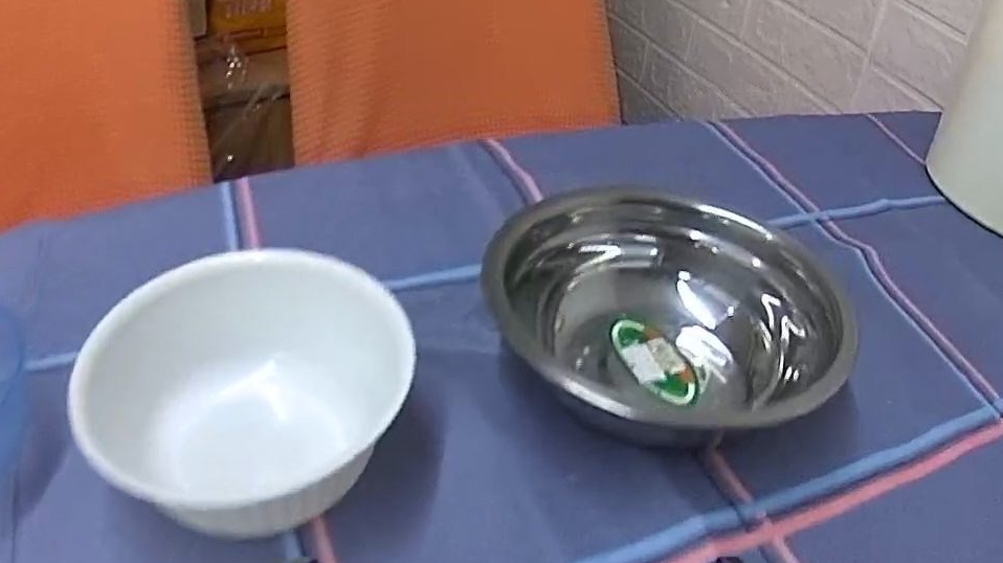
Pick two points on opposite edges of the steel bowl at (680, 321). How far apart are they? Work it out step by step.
Actual span ≈ 13.8 cm
Edge pixels: (484, 261), (845, 381)
Apparent span = √((845 - 484)² + (381 - 261)²) = 380 px
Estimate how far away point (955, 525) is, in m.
0.276
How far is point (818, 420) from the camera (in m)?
0.309
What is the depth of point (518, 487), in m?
0.270
